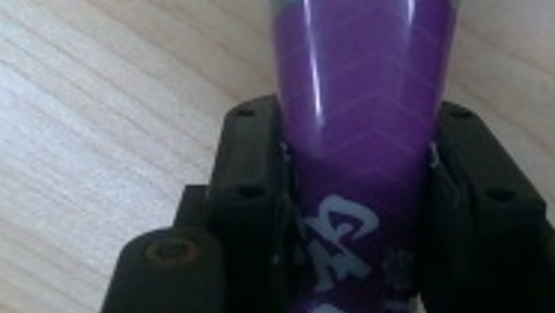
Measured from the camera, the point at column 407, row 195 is 9 cm away.
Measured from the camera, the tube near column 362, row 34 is 8 cm away.
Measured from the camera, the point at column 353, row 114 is 8 cm away.
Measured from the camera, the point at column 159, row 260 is 7 cm away.
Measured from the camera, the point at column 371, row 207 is 9 cm away.
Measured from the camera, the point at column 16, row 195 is 14 cm away.
